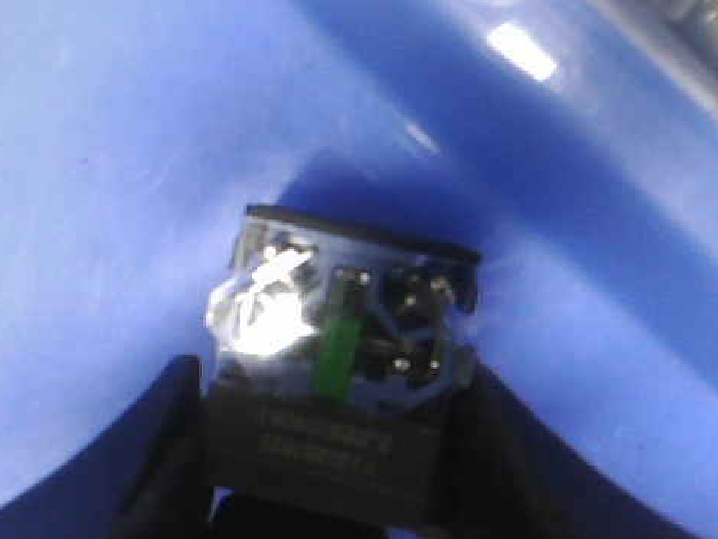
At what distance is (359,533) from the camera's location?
11.3cm

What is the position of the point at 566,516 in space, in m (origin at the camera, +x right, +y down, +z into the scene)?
(0.021, 0.025, 0.078)

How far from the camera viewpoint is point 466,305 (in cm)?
11.2

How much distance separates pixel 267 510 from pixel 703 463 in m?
0.074

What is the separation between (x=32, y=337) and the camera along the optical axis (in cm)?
13.7

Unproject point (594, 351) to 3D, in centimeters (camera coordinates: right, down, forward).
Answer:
(4.0, 1.4, 12.9)

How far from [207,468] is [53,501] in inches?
1.28

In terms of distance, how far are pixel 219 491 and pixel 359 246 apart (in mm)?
46

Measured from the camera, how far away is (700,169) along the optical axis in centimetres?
10.8

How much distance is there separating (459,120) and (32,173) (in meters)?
0.076

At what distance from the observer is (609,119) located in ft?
0.355

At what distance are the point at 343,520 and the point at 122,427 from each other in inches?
1.48

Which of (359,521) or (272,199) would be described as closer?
(359,521)

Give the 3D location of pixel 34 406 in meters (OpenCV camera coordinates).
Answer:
(-0.061, 0.025, 0.139)

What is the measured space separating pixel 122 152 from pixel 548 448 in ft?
0.284

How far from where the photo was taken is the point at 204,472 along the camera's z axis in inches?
4.25

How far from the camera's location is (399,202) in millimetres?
128

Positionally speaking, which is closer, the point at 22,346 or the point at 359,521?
the point at 359,521

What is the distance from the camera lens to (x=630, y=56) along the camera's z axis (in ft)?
0.351

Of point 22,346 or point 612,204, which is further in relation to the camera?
point 22,346

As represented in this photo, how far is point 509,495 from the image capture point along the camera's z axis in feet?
0.293
